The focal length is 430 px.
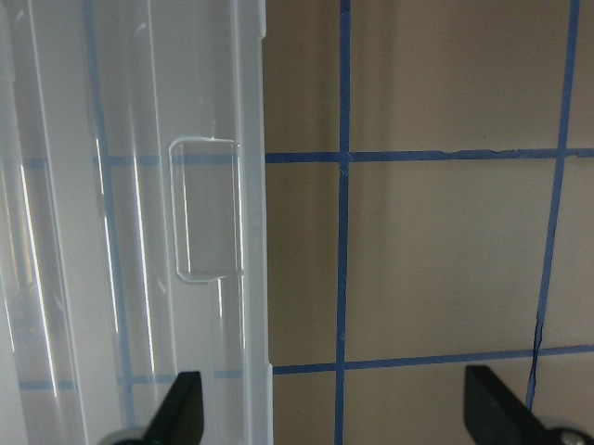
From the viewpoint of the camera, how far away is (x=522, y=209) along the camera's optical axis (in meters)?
0.478

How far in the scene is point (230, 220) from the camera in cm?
44.5

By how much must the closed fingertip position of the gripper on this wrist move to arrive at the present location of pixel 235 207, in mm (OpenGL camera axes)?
(-77, 73, -282)

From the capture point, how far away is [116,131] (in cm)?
41.4

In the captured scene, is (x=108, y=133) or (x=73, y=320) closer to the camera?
(x=108, y=133)

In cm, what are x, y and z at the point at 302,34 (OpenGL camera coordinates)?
(0.3, 18.0, -41.2)

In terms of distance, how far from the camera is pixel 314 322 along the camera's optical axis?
48.2cm

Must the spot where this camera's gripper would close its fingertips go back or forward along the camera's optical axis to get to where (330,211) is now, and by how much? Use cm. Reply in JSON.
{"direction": "forward", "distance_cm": 29.5}

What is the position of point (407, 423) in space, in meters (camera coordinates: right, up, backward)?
(0.133, -0.245, -0.526)

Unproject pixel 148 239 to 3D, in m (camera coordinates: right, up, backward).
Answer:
(-0.154, -0.018, -0.441)

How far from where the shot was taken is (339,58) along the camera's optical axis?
1.380 feet

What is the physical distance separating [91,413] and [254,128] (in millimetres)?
404

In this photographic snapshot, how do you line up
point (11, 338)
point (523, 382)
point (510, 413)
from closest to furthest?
point (510, 413) < point (11, 338) < point (523, 382)

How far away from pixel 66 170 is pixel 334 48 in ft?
0.934

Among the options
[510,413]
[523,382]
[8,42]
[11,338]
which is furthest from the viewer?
[523,382]

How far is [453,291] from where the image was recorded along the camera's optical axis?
0.491 m

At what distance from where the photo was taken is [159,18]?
0.396 meters

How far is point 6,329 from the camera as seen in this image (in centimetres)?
44.3

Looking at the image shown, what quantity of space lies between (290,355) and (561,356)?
0.334 meters

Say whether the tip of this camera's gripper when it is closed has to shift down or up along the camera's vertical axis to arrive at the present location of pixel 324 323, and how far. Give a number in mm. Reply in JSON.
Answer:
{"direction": "down", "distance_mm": 55}

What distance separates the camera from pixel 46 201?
0.421 m

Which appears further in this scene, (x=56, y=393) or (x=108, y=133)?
(x=56, y=393)

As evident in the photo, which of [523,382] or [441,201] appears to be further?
[523,382]

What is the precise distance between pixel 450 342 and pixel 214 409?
0.284m

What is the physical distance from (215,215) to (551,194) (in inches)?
14.47

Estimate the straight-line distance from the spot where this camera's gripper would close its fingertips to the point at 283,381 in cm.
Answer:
35.9

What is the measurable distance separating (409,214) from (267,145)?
0.554ft
